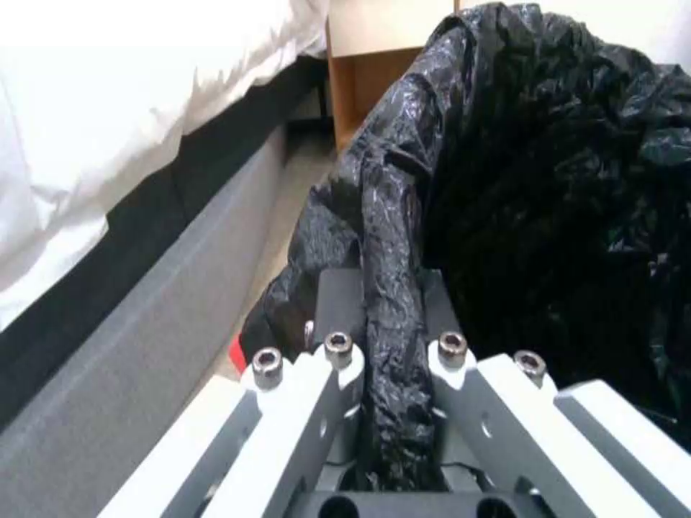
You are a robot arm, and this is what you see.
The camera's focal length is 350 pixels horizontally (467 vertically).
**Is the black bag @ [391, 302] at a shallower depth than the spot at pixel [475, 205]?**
yes

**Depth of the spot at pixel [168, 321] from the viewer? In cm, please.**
52 cm

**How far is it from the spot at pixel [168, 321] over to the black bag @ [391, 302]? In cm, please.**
51 cm

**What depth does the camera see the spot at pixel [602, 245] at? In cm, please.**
18 cm

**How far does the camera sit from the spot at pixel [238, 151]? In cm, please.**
76 cm

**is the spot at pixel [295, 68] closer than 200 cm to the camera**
yes

